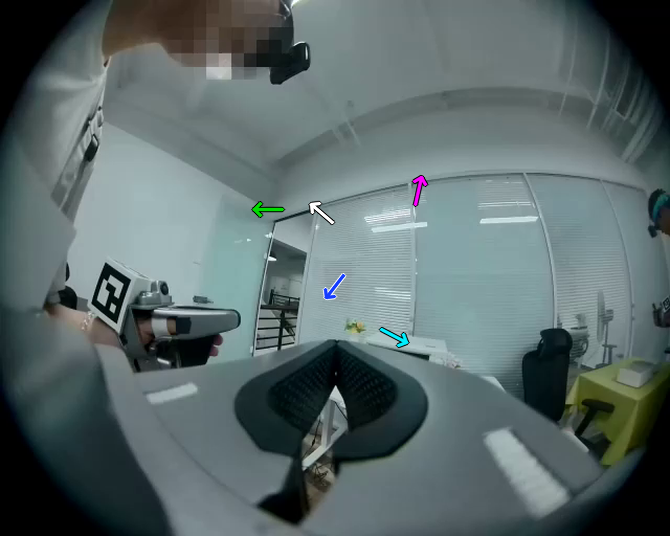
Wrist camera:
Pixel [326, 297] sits 1.51 m from the camera.
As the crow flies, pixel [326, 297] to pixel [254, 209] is 1.70 m.
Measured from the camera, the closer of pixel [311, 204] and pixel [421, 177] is pixel [421, 177].
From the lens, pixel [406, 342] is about 0.76 m away.
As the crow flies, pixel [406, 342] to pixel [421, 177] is 1.36 m.
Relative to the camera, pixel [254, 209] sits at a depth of 2.13 m.
